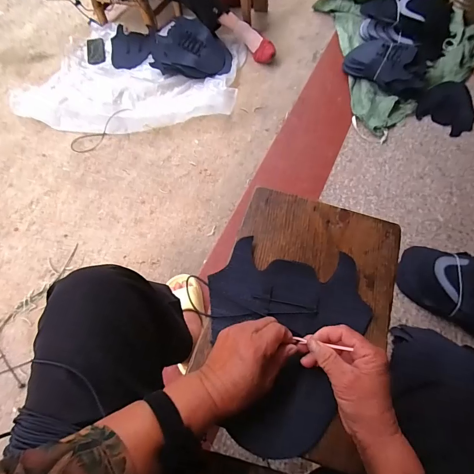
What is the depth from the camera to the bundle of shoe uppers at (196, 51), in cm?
129.3
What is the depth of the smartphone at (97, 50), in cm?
140.4
